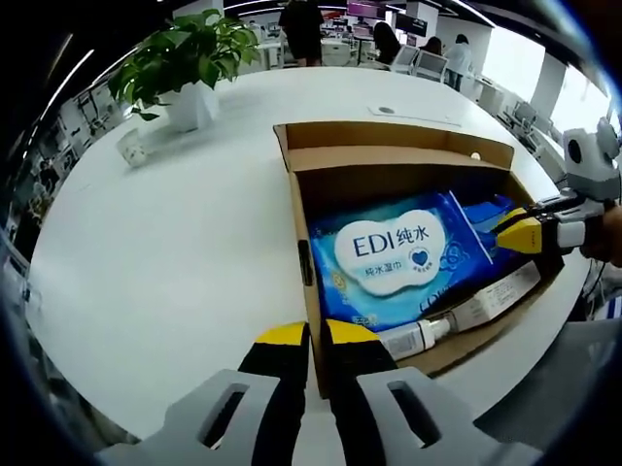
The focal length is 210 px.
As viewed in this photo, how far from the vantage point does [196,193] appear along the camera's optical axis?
0.271 m

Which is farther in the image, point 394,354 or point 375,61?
point 375,61

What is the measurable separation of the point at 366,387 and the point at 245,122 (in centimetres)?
48.3

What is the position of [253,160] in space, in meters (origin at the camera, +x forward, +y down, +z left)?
(0.307, -0.115, 0.105)

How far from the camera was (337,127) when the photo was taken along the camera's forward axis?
0.906 feet

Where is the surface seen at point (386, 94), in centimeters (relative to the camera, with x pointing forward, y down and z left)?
(51.1, -42.8, -21.3)

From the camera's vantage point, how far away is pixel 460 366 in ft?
0.461

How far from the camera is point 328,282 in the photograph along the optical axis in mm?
162

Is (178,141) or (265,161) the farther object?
(178,141)

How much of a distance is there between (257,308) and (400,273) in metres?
0.139

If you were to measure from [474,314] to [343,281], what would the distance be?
120 millimetres

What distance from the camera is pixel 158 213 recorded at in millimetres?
253

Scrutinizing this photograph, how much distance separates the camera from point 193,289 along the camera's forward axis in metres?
0.191

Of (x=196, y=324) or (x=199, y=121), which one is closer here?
(x=196, y=324)

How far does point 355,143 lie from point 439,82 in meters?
3.114

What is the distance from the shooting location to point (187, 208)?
0.837 ft

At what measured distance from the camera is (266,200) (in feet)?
0.849

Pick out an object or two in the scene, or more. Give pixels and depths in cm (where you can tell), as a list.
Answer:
- brown shoe box [388,159]
- green plant [185,52]
- long thin box [491,301]
- small white cup [133,148]
- small white bottle [413,339]: 13.8 cm
- big table [165,253]: 21.5 cm
